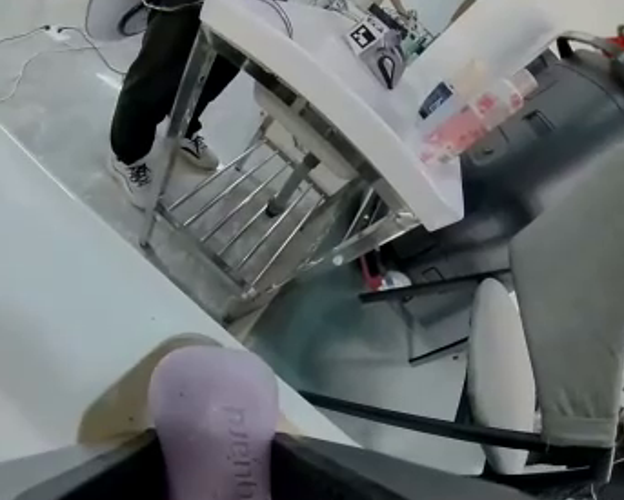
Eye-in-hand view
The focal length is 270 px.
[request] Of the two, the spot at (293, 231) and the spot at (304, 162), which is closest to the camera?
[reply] spot at (304, 162)
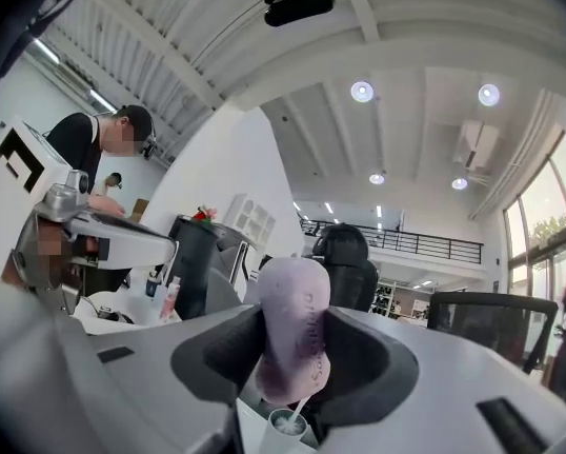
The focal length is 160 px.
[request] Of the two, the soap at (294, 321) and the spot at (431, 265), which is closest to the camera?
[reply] soap at (294, 321)
